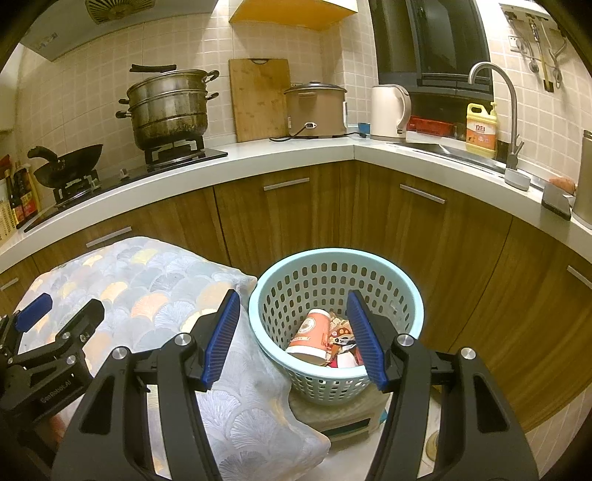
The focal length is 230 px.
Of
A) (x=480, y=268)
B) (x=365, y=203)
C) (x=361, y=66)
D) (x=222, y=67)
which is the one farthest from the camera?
(x=361, y=66)

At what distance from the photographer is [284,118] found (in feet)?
3.443

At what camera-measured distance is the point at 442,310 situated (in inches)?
21.35

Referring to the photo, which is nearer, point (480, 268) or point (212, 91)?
point (480, 268)

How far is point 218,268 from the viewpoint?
33.8 centimetres

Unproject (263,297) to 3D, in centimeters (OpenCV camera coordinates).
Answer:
(-5.1, 9.1, 36.3)

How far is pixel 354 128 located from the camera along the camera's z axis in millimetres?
1051

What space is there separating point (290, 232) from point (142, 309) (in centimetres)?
51.4

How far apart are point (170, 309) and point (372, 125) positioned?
946 mm

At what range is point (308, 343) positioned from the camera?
398 millimetres

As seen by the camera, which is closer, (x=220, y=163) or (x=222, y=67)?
(x=220, y=163)

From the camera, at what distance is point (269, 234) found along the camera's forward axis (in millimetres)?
671

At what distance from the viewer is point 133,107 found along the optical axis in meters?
0.504

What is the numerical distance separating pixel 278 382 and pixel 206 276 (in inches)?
6.83

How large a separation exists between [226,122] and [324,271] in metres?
0.895

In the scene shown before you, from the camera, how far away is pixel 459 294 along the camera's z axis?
48.1 centimetres

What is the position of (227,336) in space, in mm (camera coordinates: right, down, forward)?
(-30, 42, 92)

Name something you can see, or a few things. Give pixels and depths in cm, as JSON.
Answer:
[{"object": "basket", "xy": [414, 296], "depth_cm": 31.8}, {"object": "steamer pot", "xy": [168, 107], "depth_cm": 53.6}, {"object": "orange paper cup", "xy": [309, 335], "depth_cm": 41.4}, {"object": "low stool", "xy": [333, 416], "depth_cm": 36.8}]
